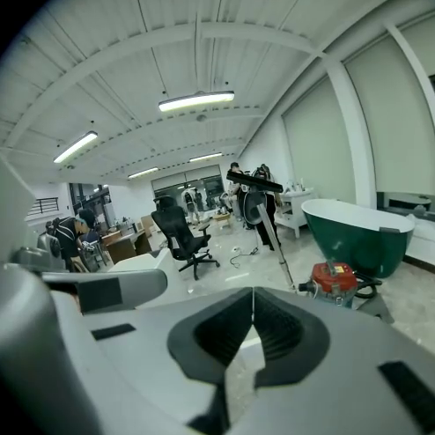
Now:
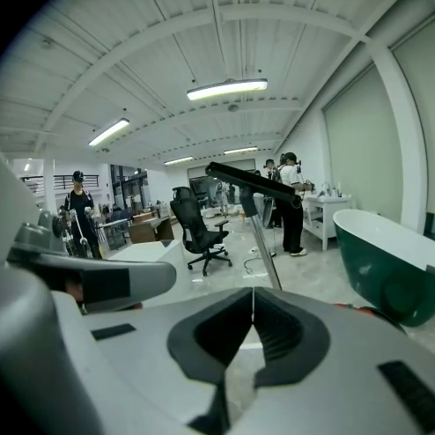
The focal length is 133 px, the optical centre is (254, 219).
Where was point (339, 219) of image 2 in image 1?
[307, 208]
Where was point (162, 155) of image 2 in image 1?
[126, 168]
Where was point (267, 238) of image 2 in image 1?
[245, 236]
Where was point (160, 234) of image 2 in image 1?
[138, 249]
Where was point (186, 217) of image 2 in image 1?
[170, 226]
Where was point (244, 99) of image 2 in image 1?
[210, 109]
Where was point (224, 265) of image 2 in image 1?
[211, 267]
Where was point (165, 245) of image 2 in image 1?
[155, 255]
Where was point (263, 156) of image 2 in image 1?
[227, 160]
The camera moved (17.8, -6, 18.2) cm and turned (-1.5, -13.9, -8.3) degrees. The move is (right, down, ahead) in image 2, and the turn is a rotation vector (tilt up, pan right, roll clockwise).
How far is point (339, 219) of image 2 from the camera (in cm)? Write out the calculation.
Match in image 1: (307, 208)
Lens distortion: too large to triangulate
Depth ≈ 120.6 cm
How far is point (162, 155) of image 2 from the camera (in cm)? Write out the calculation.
Match in image 1: (126, 168)
Lens distortion: too large to triangulate
Depth ≈ 400.4 cm
